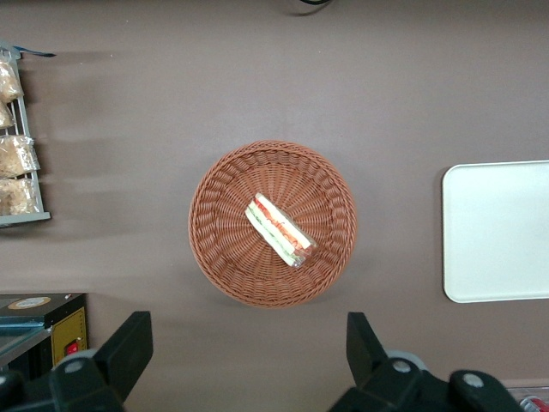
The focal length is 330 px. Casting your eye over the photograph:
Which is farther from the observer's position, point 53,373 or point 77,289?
point 77,289

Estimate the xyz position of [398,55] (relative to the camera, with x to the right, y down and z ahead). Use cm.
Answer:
(22.6, -28.8, 61.4)

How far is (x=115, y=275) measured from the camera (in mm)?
637

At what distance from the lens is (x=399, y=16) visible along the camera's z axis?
0.610 meters

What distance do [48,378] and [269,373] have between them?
2.016 ft

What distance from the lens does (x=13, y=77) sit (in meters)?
0.569

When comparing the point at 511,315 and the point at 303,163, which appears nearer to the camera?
the point at 303,163

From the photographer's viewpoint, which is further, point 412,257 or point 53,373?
point 412,257

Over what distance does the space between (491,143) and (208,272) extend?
577 mm

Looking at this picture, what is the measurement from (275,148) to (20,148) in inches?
17.78

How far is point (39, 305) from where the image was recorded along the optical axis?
1.869 ft

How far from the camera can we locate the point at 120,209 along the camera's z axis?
2.064ft

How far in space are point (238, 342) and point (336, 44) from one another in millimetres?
596

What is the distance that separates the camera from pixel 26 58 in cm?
61.1

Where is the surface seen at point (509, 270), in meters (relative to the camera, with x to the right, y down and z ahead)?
(0.447, 0.116, 0.636)

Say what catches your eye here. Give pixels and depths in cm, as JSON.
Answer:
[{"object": "sandwich", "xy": [279, 230], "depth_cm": 54.3}, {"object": "round reddish-brown basket", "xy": [228, 257], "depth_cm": 62.7}, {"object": "cream tray", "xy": [497, 232], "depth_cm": 63.1}]

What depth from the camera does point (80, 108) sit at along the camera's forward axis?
0.617m

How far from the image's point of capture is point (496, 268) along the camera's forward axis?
25.03 inches
